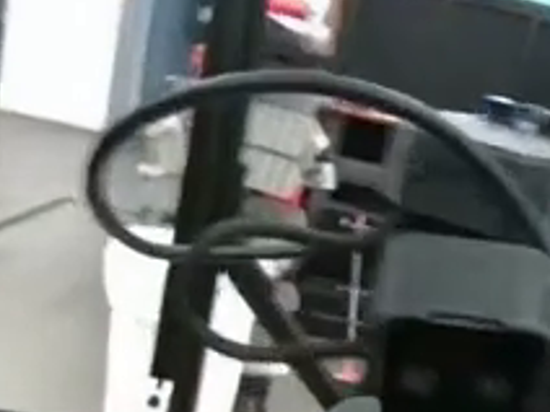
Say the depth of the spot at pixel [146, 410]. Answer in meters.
about 0.677 m
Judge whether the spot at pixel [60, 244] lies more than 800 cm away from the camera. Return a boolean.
false
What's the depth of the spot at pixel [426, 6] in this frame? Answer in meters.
about 4.146 m
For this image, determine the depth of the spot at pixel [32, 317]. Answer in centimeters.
about 314.1 cm
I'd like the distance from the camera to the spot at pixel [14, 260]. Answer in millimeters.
about 3733 mm
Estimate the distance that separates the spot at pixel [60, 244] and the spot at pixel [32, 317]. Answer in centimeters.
about 93.5 cm
